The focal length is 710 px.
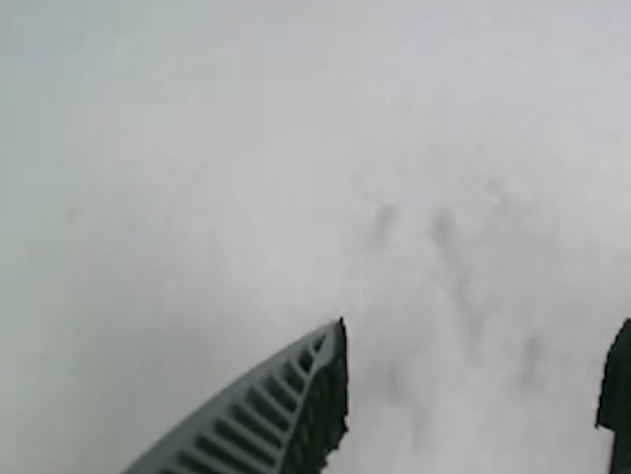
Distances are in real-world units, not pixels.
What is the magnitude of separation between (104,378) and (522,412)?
0.376 ft

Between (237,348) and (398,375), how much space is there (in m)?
0.05

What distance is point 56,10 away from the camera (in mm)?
277

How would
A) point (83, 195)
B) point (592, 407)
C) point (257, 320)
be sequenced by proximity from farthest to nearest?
point (83, 195), point (257, 320), point (592, 407)

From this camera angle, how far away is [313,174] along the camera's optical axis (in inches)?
8.80

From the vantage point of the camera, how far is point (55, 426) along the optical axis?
20.3 centimetres

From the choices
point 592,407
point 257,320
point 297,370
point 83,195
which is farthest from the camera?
point 83,195

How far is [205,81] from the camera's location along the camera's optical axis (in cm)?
24.8

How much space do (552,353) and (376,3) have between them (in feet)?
0.45

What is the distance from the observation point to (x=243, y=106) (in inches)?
9.47

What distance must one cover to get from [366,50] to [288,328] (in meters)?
0.10

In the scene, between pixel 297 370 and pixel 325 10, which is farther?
pixel 325 10

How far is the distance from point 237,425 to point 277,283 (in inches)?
4.35

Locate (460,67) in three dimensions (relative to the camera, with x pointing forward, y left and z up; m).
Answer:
(0.232, -0.049, 0.057)

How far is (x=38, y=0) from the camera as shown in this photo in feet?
0.92

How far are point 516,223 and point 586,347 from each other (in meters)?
0.04

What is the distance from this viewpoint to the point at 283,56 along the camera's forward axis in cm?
24.7

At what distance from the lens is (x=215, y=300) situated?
21.1cm

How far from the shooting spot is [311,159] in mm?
226

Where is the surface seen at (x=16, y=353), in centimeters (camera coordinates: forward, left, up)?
(21.5, 8.6, -3.3)

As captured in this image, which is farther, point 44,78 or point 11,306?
point 44,78

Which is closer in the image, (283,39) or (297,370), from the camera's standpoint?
(297,370)

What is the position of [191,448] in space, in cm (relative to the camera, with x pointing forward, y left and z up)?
(9.5, 1.6, -2.7)
